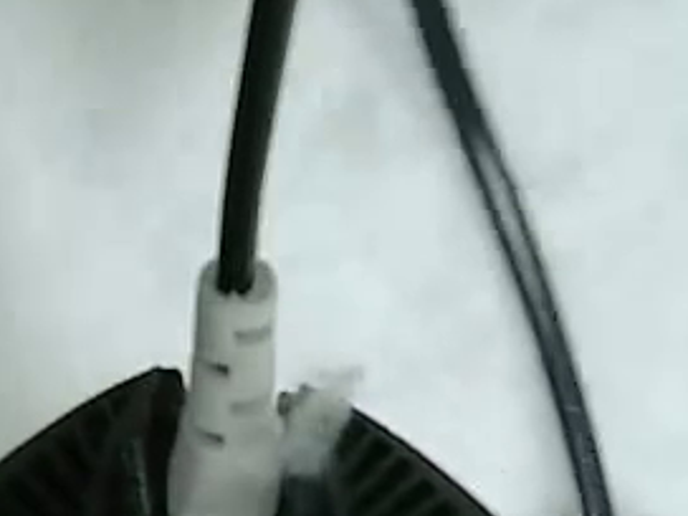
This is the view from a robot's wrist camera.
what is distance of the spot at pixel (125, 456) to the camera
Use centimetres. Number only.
11.9
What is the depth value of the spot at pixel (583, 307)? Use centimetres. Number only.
18.0
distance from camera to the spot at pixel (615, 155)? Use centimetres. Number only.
17.0
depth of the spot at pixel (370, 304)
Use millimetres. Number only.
178
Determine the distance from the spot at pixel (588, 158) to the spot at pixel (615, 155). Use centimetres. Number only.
0.4
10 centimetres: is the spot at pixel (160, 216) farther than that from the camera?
Yes
